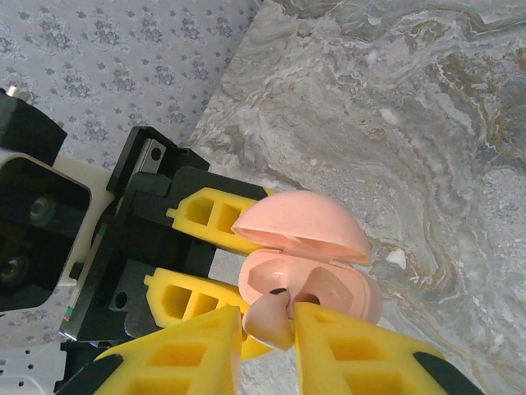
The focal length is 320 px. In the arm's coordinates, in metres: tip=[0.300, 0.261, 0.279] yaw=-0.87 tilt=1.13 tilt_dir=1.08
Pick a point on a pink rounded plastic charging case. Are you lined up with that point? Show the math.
Pink rounded plastic charging case: at (309, 234)
Where the gripper would land if it went straight down: (268, 319)
Error right in the picture ≈ 0.014 m
Error up in the picture ≈ 0.024 m
Picture right, in the arm's axes = (cos(yaw), sin(yaw)) = (cos(-0.87), sin(-0.87)) = (0.645, -0.764)
Picture up, in the arm's axes = (-sin(yaw), cos(yaw)) = (0.764, 0.645)
Move = error right × picture right + error up × picture up = 0.014 × (0.645, -0.764) + 0.024 × (0.764, 0.645) = (0.027, 0.005) m
New position = tip + move = (0.300, 0.261) + (0.027, 0.005) = (0.327, 0.266) m
Length of the move = √(0.027² + 0.005²) = 0.027 m
Lined up (within 0.02 m)? 0.027 ≥ 0.02, so no
